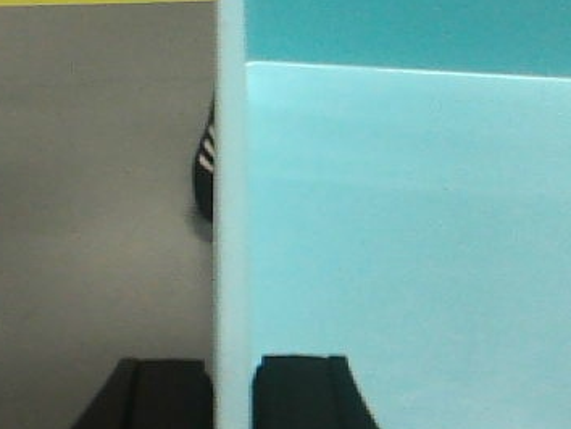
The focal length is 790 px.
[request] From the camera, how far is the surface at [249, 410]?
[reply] ~3.8 in
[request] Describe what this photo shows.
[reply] A smooth light blue surface with a pale upright edge fills the right side, with a darker teal area above it. On the left is a plain grey floor, where part of a black shoe with light stripes peeks out from behind the edge. Two dark gripper fingers appear at the bottom.
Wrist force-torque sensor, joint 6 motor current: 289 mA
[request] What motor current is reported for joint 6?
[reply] The reported joint 6 motor current is 289 mA.
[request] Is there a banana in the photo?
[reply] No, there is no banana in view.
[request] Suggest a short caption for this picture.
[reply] Gripper above a light blue surface and grey floor
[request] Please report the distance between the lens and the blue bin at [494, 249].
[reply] ~8.8 in
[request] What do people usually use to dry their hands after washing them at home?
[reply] A hand towel
